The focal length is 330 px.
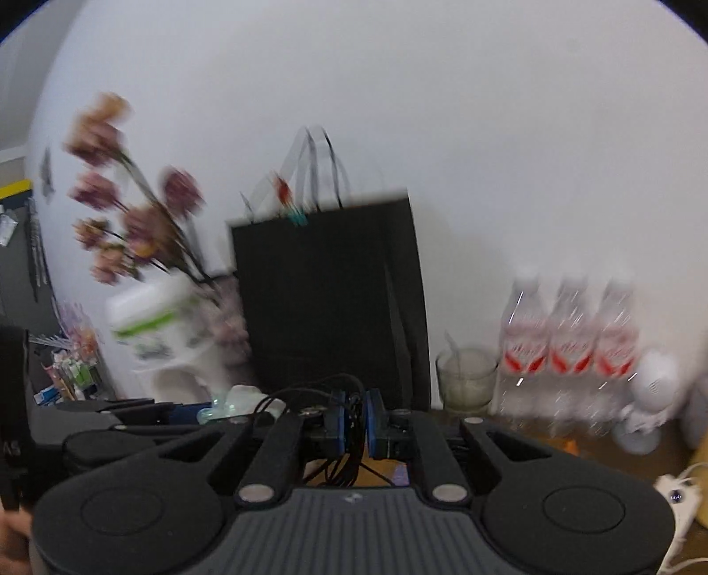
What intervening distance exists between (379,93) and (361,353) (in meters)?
0.34

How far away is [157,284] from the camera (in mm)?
300

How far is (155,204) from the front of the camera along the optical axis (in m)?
0.38

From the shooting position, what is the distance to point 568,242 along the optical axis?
0.33 metres

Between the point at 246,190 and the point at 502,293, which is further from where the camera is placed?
the point at 246,190

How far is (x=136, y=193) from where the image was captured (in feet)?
2.14

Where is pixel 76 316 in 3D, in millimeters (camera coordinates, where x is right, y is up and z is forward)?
(-1539, 10, 1346)

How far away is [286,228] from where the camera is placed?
15.51 inches

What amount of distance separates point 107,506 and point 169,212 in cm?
45.1

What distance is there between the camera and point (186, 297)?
32.5cm

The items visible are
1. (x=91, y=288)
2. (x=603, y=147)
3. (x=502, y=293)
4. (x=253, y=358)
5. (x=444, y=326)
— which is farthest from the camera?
(x=91, y=288)

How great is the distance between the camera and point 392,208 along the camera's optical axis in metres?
0.35

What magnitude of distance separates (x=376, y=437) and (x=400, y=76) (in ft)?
1.40

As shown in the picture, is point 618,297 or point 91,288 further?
point 91,288

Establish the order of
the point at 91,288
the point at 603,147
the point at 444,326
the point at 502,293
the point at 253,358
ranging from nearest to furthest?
1. the point at 603,147
2. the point at 502,293
3. the point at 444,326
4. the point at 253,358
5. the point at 91,288

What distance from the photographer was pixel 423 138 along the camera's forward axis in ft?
1.19

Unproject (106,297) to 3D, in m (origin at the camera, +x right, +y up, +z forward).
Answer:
(-0.990, 0.083, 1.046)

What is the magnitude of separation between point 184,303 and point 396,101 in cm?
35.6

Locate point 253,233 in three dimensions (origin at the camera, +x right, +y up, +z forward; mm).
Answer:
(-136, 115, 421)

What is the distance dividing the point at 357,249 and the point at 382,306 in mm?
67

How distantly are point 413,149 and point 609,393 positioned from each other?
0.40 metres

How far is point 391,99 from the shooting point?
35.6cm

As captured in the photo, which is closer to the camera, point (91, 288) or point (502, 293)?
point (502, 293)
